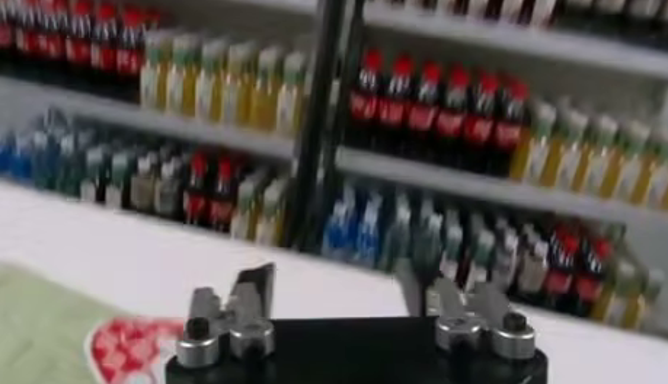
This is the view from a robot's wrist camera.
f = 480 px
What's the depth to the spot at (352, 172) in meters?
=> 1.40
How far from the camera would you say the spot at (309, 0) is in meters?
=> 1.12
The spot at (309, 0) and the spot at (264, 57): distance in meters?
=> 0.18
